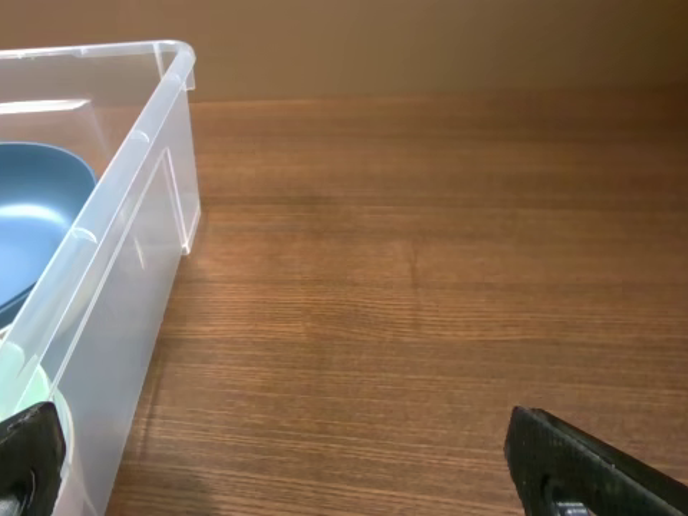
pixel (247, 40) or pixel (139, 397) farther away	Pixel (247, 40)
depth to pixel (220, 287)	33 centimetres
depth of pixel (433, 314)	32 centimetres
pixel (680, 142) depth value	49 centimetres
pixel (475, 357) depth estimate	29 centimetres
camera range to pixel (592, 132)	51 centimetres
